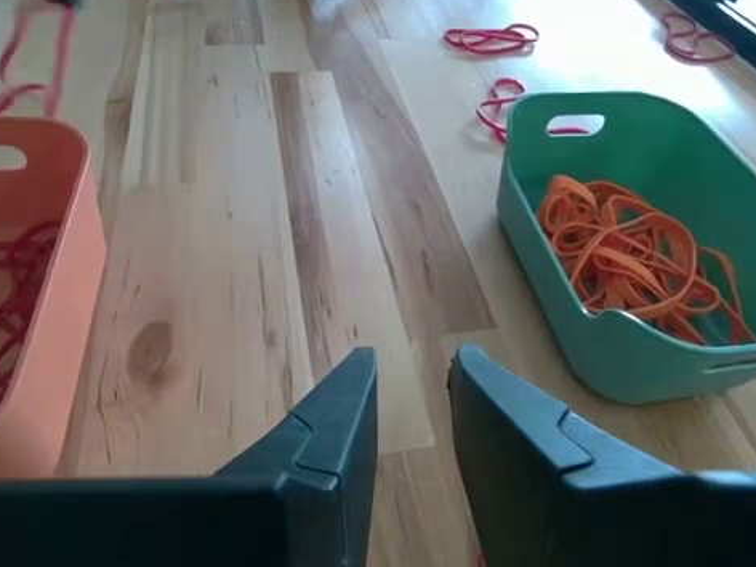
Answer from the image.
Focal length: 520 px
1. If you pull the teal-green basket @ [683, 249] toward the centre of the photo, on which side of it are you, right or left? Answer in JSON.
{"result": "left"}
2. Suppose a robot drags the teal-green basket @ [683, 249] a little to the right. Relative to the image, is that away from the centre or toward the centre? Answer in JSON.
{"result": "away from the centre"}
